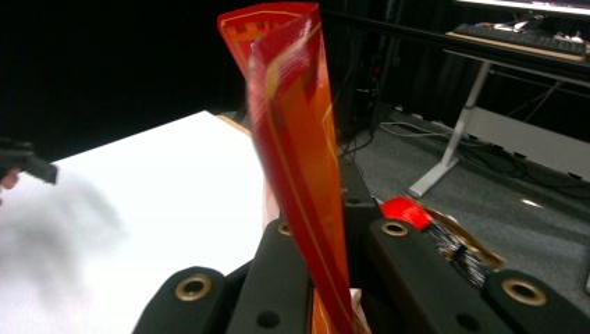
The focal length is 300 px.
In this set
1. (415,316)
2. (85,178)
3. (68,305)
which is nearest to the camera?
(415,316)

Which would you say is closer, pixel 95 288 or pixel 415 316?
pixel 415 316

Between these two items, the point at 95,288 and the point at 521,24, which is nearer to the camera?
the point at 95,288

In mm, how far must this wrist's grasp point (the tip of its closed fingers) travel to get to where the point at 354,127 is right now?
1856

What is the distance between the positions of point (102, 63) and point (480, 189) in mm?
1887

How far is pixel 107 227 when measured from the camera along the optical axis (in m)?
0.477

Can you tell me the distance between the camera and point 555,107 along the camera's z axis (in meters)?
1.487

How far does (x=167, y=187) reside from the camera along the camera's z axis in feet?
1.848

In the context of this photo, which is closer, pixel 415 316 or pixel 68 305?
pixel 415 316

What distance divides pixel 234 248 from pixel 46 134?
1.028 meters

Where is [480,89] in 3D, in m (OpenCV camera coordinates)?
(0.912, -0.375, 1.469)

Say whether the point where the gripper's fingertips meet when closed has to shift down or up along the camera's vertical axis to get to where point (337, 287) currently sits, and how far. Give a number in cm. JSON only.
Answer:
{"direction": "down", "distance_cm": 1.8}

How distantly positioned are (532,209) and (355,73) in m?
1.151

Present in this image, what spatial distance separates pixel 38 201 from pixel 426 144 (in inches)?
78.55

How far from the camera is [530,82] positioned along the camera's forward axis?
1513mm

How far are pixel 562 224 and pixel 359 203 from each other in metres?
1.910

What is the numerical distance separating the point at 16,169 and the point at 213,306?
46.0 centimetres

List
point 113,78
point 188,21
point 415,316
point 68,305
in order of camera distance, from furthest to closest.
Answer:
point 188,21 → point 113,78 → point 68,305 → point 415,316

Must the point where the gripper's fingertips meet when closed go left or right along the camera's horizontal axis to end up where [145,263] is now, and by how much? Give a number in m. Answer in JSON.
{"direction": "left", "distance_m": 0.221}

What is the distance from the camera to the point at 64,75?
1.046 metres

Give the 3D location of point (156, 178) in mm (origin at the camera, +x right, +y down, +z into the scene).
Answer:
(-265, 24, 581)

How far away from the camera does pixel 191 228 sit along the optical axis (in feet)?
1.593

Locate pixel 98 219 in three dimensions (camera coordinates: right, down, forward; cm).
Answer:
(-32.0, 8.6, 49.0)

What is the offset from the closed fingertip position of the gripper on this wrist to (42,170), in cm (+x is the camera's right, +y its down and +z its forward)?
(-32.7, -0.1, 26.7)

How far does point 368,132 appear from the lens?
6.803 feet

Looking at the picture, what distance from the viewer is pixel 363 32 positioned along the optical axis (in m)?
1.566

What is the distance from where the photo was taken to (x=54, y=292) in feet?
1.272
